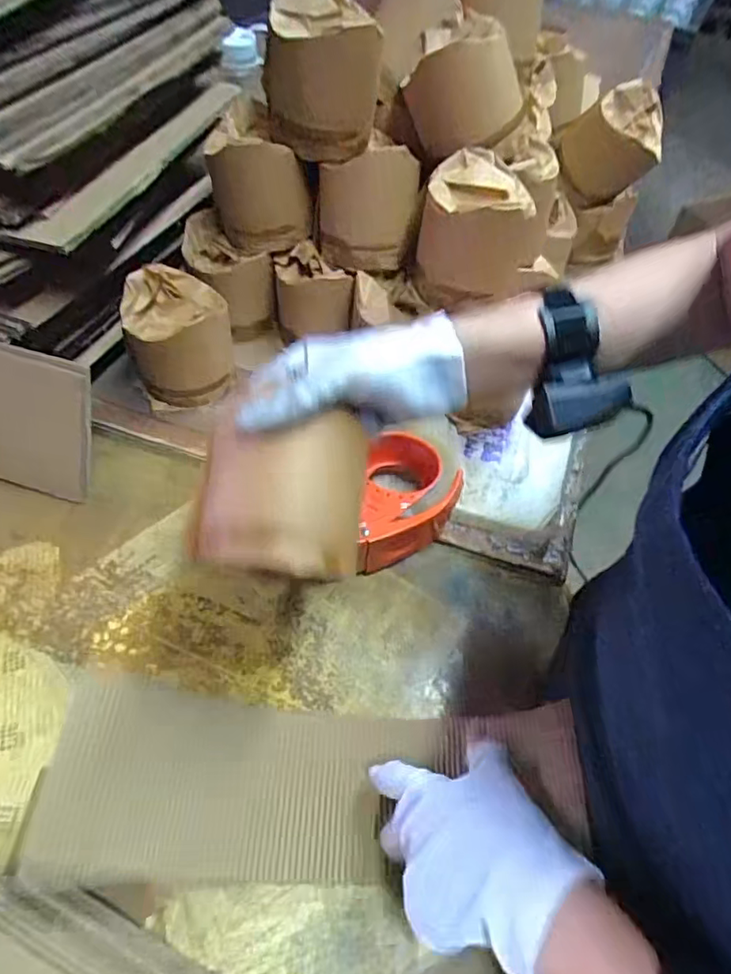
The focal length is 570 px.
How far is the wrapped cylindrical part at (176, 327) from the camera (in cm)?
61.6
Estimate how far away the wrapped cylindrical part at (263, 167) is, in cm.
62.2
